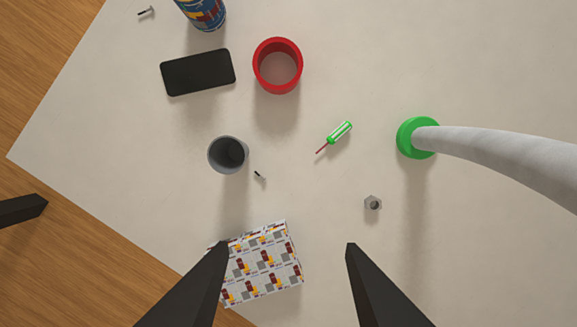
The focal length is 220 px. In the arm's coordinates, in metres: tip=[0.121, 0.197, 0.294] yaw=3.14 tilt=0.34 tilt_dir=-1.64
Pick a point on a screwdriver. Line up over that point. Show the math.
Screwdriver: at (337, 134)
Where the gripper would land: (284, 166)
Offset right in the image ≈ 0.108 m
Offset up in the image ≈ 0.070 m
Image right, in the arm's axes = (cos(yaw), sin(yaw)) = (cos(3.14), sin(3.14)) = (-1.000, 0.002)
Image up, in the arm's axes = (-sin(yaw), cos(yaw)) = (-0.002, -1.000)
Move = offset right * image right + offset up * image up = 0.108 * (-1.000, 0.002) + 0.070 * (-0.002, -1.000) = (-0.108, -0.070) m
New position = tip + move = (0.121, 0.197) + (-0.108, -0.070) = (0.013, 0.127) m
Length of the move = sqrt((-0.108)^2 + (-0.070)^2) = 0.129 m
Lined up to begin with (within 0.02 m)? 0.129 >= 0.02, so no
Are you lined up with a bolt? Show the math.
Bolt: at (260, 176)
Where the gripper would land: (284, 166)
Offset right in the image ≈ -0.050 m
Offset up in the image ≈ -0.020 m
Image right, in the arm's axes = (cos(yaw), sin(yaw)) = (cos(3.14), sin(3.14)) = (-1.000, 0.002)
Image up, in the arm's axes = (-sin(yaw), cos(yaw)) = (-0.002, -1.000)
Move = offset right * image right + offset up * image up = -0.050 * (-1.000, 0.002) + (-0.020) * (-0.002, -1.000) = (0.050, 0.020) m
New position = tip + move = (0.121, 0.197) + (0.050, 0.020) = (0.171, 0.217) m
Length of the move = sqrt(0.050^2 + 0.020^2) = 0.054 m
Lined up (within 0.02 m)? 0.054 >= 0.02, so no
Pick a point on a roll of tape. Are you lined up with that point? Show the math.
Roll of tape: at (273, 48)
Where the gripper would land: (284, 166)
Offset right in the image ≈ -0.023 m
Offset up in the image ≈ 0.234 m
Image right, in the arm's axes = (cos(yaw), sin(yaw)) = (cos(3.14), sin(3.14)) = (-1.000, 0.002)
Image up, in the arm's axes = (-sin(yaw), cos(yaw)) = (-0.002, -1.000)
Move = offset right * image right + offset up * image up = -0.023 * (-1.000, 0.002) + 0.234 * (-0.002, -1.000) = (0.023, -0.234) m
New position = tip + move = (0.121, 0.197) + (0.023, -0.234) = (0.144, -0.037) m
Length of the move = sqrt(0.023^2 + (-0.234)^2) = 0.235 m
Lined up (within 0.02 m)? 0.235 >= 0.02, so no
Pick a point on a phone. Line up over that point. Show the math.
Phone: at (197, 72)
Where the gripper would land: (284, 166)
Offset right in the image ≈ -0.175 m
Offset up in the image ≈ 0.190 m
Image right, in the arm's axes = (cos(yaw), sin(yaw)) = (cos(3.14), sin(3.14)) = (-1.000, 0.002)
Image up, in the arm's axes = (-sin(yaw), cos(yaw)) = (-0.002, -1.000)
Move = offset right * image right + offset up * image up = -0.175 * (-1.000, 0.002) + 0.190 * (-0.002, -1.000) = (0.175, -0.190) m
New position = tip + move = (0.121, 0.197) + (0.175, -0.190) = (0.296, 0.007) m
Length of the move = sqrt(0.175^2 + (-0.190)^2) = 0.258 m
Lined up to begin with (within 0.02 m)? 0.258 >= 0.02, so no
